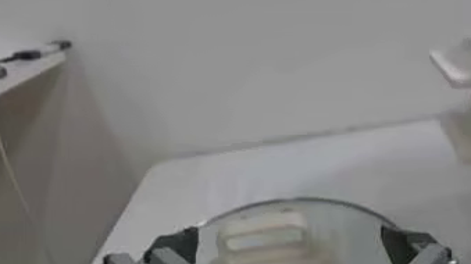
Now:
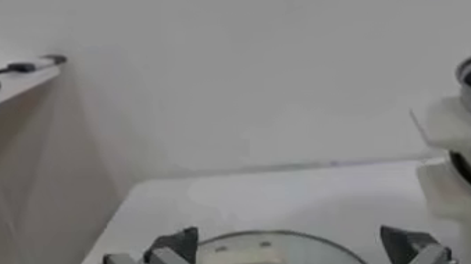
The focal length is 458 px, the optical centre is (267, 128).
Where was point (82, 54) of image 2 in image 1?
[87, 38]
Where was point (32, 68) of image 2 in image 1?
[38, 55]
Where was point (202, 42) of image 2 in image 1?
[206, 13]
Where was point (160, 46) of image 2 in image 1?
[164, 21]
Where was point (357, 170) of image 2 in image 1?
[376, 132]
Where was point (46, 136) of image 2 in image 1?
[59, 123]
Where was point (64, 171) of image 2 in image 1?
[80, 157]
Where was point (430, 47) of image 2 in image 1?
out of view
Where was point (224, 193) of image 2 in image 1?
[241, 166]
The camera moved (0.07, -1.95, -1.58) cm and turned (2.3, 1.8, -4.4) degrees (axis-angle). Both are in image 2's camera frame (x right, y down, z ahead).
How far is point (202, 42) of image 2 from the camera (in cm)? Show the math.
Match in image 1: (206, 13)
Lens distortion: small
With the camera's turn undone = (206, 13) rotated by (-2.3, -1.8, 4.4) degrees = (200, 27)
Disparity in y = 27 - 42 = -15 px
Pixels from centre = 27 - 128 = -101 px
Depth = (focal length × move down - pixels from centre × move ahead) / disparity = (458 × (-1.95) - (-101) × (-1.58)) / (-15) = (-893.1 - 159.58) / (-15) = -1052.68 / (-15) = 70.2 cm
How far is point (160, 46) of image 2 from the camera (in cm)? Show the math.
Match in image 1: (164, 21)
Lens distortion: small
With the camera's turn undone = (164, 21) rotated by (-2.3, -1.8, 4.4) degrees = (158, 31)
Disparity in y = 31 - 46 = -15 px
Pixels from centre = 31 - 128 = -97 px
Depth = (focal length × move down - pixels from centre × move ahead) / disparity = (458 × (-1.95) - (-97) × (-1.58)) / (-15) = (-893.1 - 153.26) / (-15) = -1046.36 / (-15) = 69.8 cm
